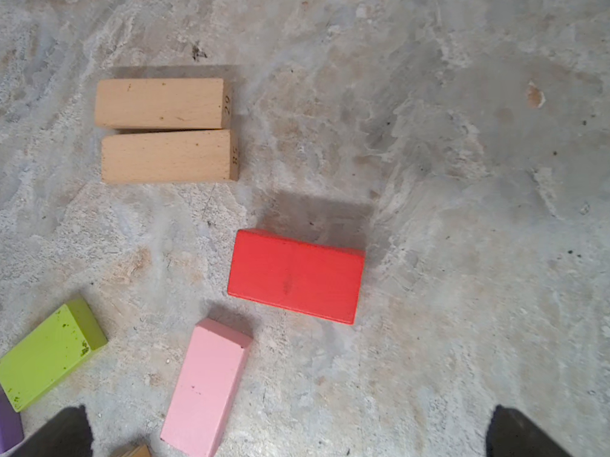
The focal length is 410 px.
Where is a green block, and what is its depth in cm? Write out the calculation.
Position in the image: (66, 339)
Endpoints: (4, 389), (93, 316)
Apparent size = √((93 - 4)² + (389 - 316)²) = 115 px
Real size ≈ 6.4 cm
Depth = focal length · real size / apparent size = 410 · 6.4 / 115 = 22.8 cm
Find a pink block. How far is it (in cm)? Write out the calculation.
Position in the image: (216, 354)
Endpoints: (177, 381), (232, 399)
Apparent size = √((232 - 177)² + (399 - 381)²) = 58 px
Real size ≈ 3.0 cm
Depth = focal length · real size / apparent size = 410 · 3.0 / 58 = 21.2 cm
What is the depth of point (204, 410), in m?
0.21
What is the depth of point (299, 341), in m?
0.21
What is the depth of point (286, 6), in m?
0.22
